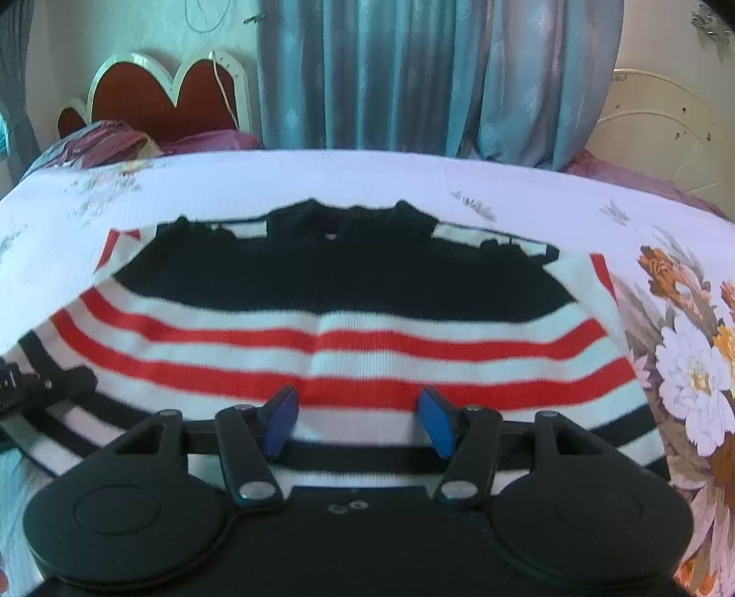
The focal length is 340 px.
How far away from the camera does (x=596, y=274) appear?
0.248 meters

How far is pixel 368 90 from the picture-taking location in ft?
3.945

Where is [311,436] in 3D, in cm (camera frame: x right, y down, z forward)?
(-2.4, 6.0, 15.7)

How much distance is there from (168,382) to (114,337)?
7.4 centimetres

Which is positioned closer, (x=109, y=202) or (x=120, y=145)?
(x=109, y=202)

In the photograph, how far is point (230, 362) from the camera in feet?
0.613

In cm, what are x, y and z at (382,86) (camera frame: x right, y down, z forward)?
(8.6, -92.8, 118.8)

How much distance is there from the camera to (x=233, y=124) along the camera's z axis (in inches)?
53.90

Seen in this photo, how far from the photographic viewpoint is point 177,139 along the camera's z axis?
1.397 m

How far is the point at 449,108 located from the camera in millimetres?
1216

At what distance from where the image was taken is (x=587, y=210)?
1.196 feet

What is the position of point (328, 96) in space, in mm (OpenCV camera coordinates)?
(-138, -908, 1231)

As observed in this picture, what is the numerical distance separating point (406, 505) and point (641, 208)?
574 mm

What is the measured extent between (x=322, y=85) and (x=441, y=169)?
3.753 feet

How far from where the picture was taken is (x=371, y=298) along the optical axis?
229 millimetres

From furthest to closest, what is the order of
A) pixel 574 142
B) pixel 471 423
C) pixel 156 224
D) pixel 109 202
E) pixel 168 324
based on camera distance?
pixel 574 142
pixel 109 202
pixel 156 224
pixel 168 324
pixel 471 423

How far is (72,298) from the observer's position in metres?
0.251

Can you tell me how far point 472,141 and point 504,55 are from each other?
415mm

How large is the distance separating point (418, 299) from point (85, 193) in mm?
552

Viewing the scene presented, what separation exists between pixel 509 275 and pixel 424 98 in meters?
1.293

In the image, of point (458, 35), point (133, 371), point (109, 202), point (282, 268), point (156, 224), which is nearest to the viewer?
point (133, 371)

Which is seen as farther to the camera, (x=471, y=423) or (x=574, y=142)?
(x=574, y=142)

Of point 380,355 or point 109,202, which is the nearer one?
point 380,355
